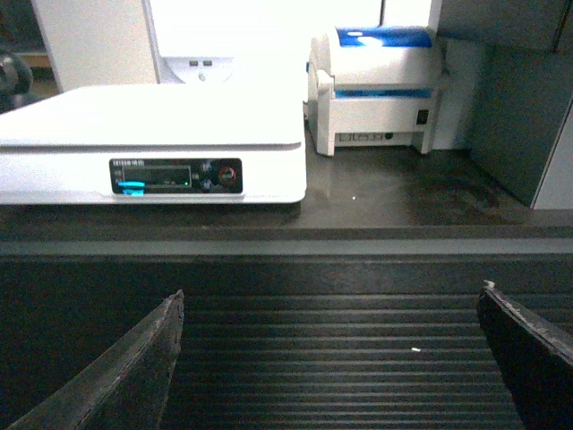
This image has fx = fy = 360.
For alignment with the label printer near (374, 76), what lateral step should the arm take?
That's 4 inches right.

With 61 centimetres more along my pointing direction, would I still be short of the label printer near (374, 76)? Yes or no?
no

